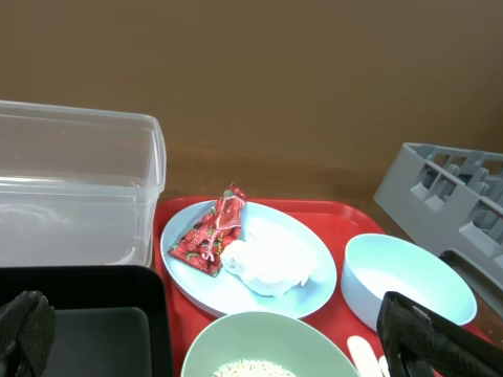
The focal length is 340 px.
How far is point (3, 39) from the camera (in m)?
0.488
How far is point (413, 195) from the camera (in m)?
0.477
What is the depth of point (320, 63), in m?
0.572
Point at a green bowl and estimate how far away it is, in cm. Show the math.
Pixel: (256, 335)
Edges: (193, 344), (333, 344)
Span in pixels = 333 - 193 = 140 px
Physical span: about 9.9 cm
Distance from the camera = focal length * physical span / span in pixels = 340 * 9.9 / 140 = 24.0 cm
